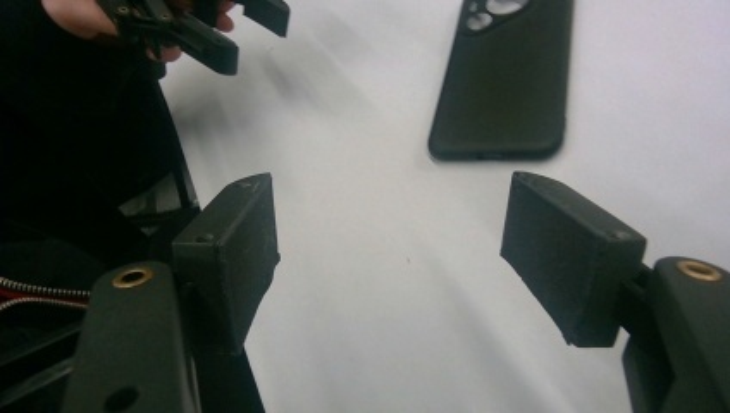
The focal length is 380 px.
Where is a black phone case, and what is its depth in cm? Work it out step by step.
Position in the image: (500, 110)
Edges: (447, 76), (567, 83)
Span in the image = sqrt((567 - 447)^2 + (83 - 76)^2) = 120 px
Real span: about 7.4 cm
Distance from the camera = focal length * real span / span in the image = 380 * 7.4 / 120 = 23.4 cm
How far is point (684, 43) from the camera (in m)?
0.208
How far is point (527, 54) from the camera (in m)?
0.237
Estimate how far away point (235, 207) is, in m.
0.085
